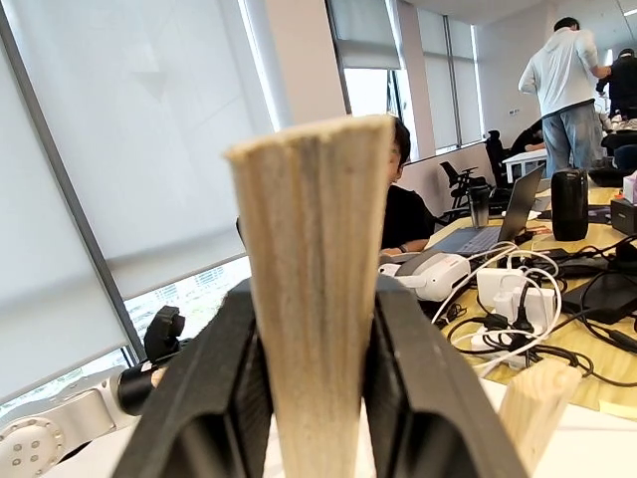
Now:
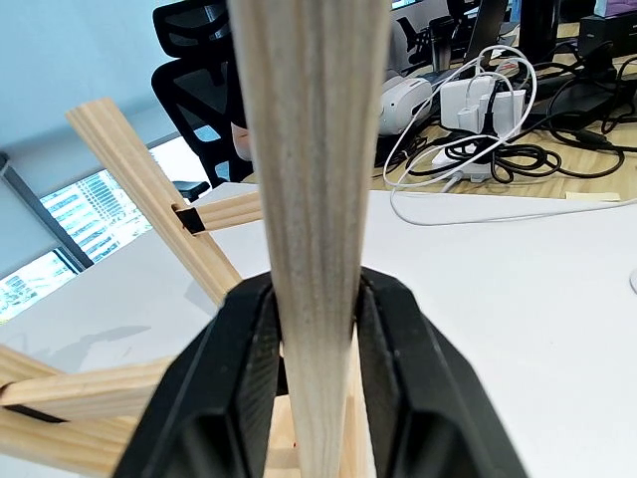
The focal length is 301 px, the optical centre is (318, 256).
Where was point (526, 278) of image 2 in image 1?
out of view
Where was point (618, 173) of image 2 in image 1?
out of view
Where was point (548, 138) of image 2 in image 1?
[584, 329]
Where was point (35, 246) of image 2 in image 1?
[107, 343]
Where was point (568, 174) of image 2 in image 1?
[602, 379]
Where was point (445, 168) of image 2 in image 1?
[484, 352]
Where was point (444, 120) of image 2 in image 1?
[481, 299]
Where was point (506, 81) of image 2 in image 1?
[534, 282]
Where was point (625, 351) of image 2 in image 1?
out of view
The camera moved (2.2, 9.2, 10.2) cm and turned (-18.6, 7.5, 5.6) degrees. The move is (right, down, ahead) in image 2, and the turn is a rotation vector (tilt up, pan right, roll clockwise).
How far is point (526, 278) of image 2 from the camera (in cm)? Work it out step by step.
Same point in image 1: out of view, so can't triangulate
Estimated depth ≈ 27.4 cm
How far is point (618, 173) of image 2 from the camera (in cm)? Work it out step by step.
Same point in image 1: out of view, so can't triangulate
Estimated depth ≈ 36.4 cm
